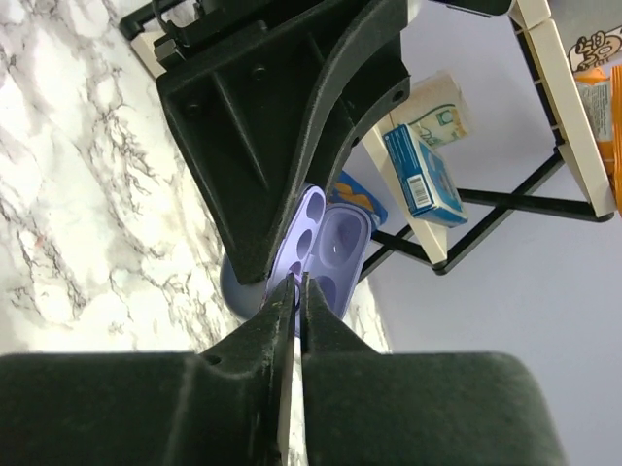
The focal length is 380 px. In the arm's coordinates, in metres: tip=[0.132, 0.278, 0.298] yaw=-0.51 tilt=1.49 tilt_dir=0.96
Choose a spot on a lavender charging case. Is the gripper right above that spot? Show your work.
Lavender charging case: at (325, 243)
Spot straight below the gripper: (20, 383)
Gap right in the picture ≈ 0.015 m
Gap up in the picture ≈ 0.026 m
Picture right, in the arm's axes = (cos(yaw), sin(yaw)) = (cos(-0.51), sin(-0.51)) = (0.873, -0.488)
Picture up, in the arm's axes = (-sin(yaw), cos(yaw)) = (0.488, 0.873)
Move = gap right · picture right + gap up · picture up = 0.015 · (0.873, -0.488) + 0.026 · (0.488, 0.873) = (0.026, 0.015) m
Target = tip + move = (0.132, 0.278) + (0.026, 0.015) = (0.158, 0.293) m
Length of the move = √(0.026² + 0.015²) = 0.030 m
Lined up (within 0.02 m)? 0.030 ≥ 0.02, so no
